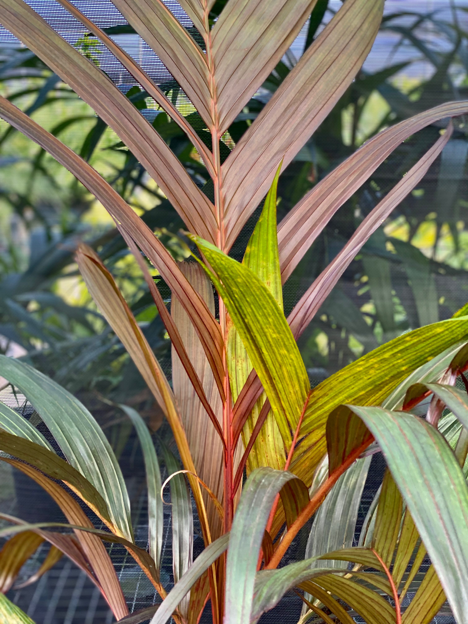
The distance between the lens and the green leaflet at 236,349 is 660 mm.
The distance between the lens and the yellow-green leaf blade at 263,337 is 561 mm.
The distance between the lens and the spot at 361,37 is 670 mm.
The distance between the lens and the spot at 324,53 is 675 mm.
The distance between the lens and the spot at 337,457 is 561 mm.
